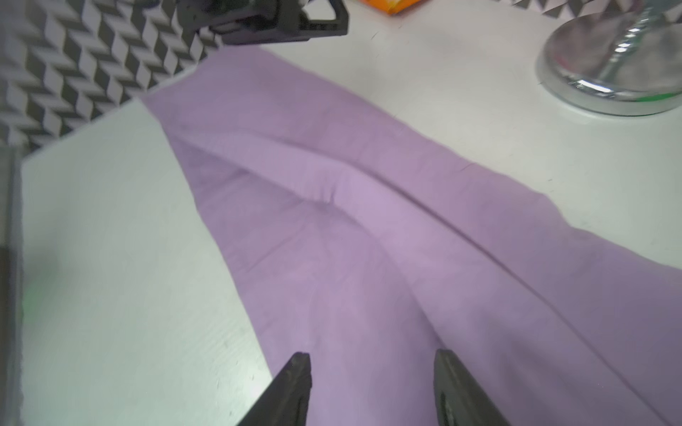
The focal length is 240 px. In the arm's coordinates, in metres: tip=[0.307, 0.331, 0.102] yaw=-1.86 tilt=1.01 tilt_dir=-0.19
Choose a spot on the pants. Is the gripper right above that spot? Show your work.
Pants: pixel (369, 239)
Spot straight below the gripper: (372, 362)
Error right in the picture ≈ 0.000 m
Error up in the picture ≈ 0.088 m
Picture right, in the arm's axes = (cos(yaw), sin(yaw)) = (cos(-1.86), sin(-1.86)) = (-0.285, -0.958)
Picture up, in the arm's axes = (-sin(yaw), cos(yaw)) = (0.958, -0.285)
Move = error right × picture right + error up × picture up = 0.000 × (-0.285, -0.958) + 0.088 × (0.958, -0.285) = (0.084, -0.025) m
Goal = tip + move = (0.307, 0.331) + (0.084, -0.025) = (0.391, 0.306) m
Length of the move = √(0.084² + (-0.025)²) = 0.088 m
Lined up (within 0.02 m)? 0.088 ≥ 0.02, so no
